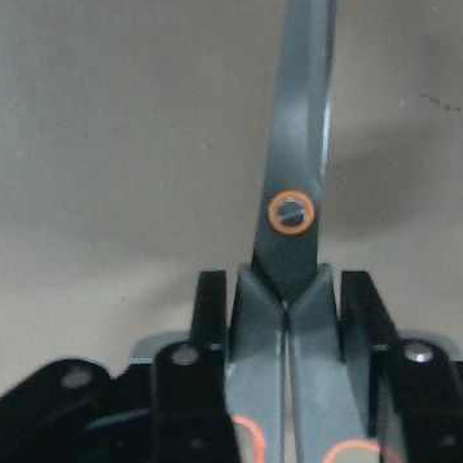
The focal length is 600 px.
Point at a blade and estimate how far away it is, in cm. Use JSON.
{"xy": [298, 151], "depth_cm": 13.7}
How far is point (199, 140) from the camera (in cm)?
18.3
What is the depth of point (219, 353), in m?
0.108
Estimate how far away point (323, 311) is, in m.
0.136
